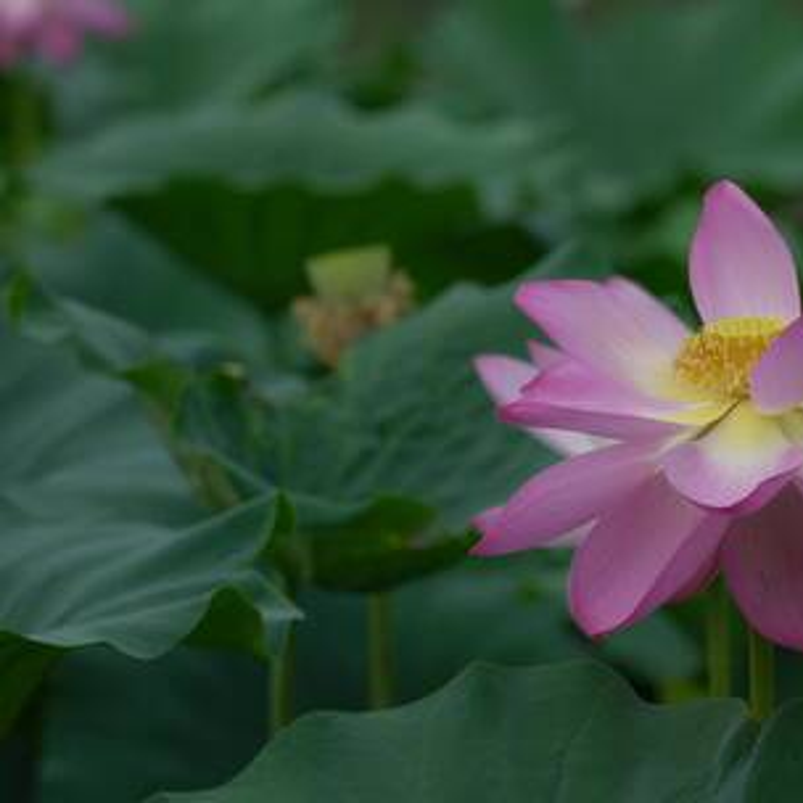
The distance from the camera to the lotus stem at (379,653) is 1.7 meters.
The depth at the pink lotus flower at (738,437) is 1.4 meters.
The Euclidean distance from the lotus stem at (379,653) to the pink lotus flower at (738,437) measures 0.4 meters.
